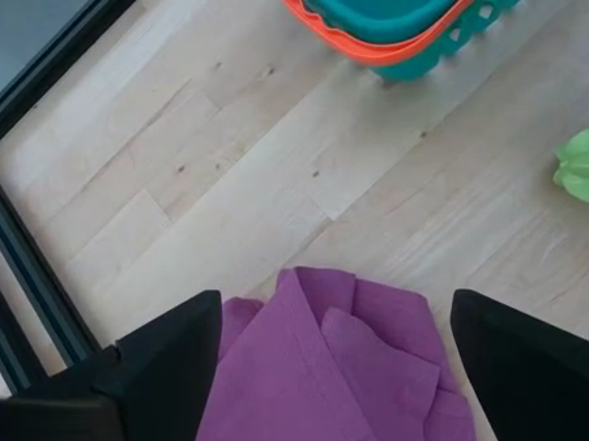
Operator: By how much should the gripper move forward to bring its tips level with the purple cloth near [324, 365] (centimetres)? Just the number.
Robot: 9.7
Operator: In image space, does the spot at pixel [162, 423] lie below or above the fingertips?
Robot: below
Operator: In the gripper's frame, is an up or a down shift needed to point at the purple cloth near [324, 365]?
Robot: down
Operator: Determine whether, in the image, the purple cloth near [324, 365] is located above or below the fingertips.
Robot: below
